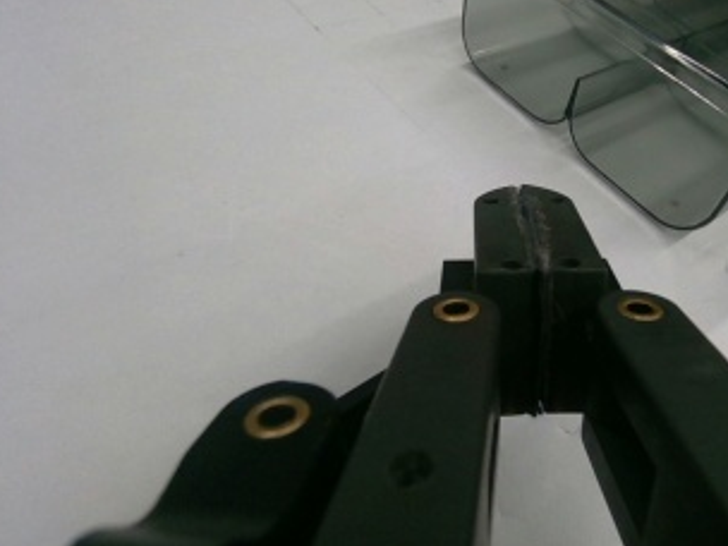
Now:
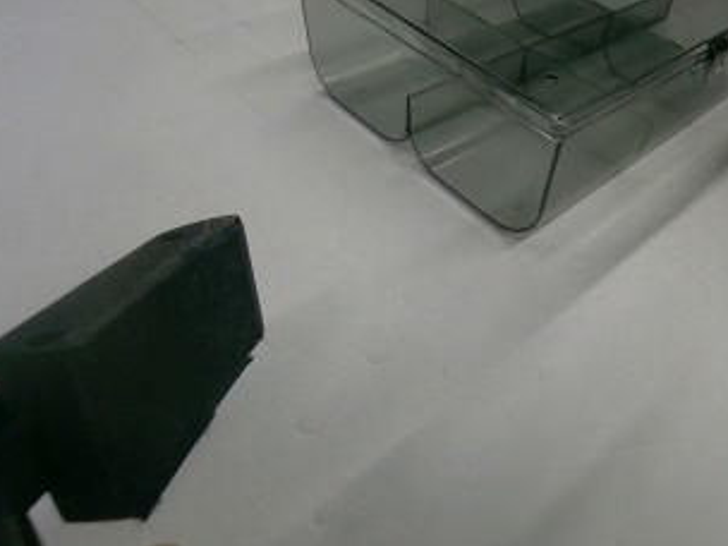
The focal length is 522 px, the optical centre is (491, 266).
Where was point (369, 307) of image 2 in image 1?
hidden
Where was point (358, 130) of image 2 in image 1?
[504, 108]
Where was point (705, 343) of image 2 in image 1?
out of view
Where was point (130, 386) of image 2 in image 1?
on the gripper
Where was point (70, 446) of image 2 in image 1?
on the gripper
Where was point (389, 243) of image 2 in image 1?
hidden
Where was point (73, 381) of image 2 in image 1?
on the gripper
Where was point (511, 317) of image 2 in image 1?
hidden
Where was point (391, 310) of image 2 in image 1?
hidden
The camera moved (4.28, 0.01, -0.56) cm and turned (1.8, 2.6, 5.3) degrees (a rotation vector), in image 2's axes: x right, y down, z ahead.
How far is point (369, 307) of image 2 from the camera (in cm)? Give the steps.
Match in image 1: hidden, so can't triangulate
Depth by eye: about 15.1 cm
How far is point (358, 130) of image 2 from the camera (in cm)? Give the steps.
Match in image 1: (504, 108)
Lens distortion: small
Without the rotation = (504, 108) rotated by (-1.8, -2.6, -5.3) degrees = (467, 126)
Shift in x = 467 - 358 = 109 px
Pixels from centre = 467 - 491 = -24 px
Depth = (focal length * move right - pixels from centre * move ahead) / shift = (522 * 4.28 - (-24) * (-0.56)) / 109 = (2234.16 - 13.44) / 109 = 2220.72 / 109 = 20.4 cm
